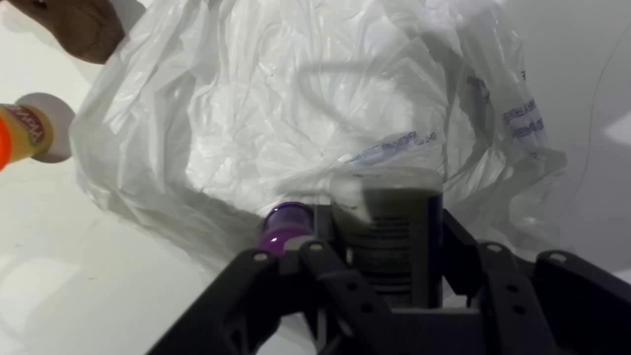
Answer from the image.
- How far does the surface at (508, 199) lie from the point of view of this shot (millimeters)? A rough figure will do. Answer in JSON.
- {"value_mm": 217}
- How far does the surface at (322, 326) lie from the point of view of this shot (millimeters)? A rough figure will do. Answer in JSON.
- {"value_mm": 104}
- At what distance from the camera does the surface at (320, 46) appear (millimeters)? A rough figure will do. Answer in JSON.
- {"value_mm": 256}
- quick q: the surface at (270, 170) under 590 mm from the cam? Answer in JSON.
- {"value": true}
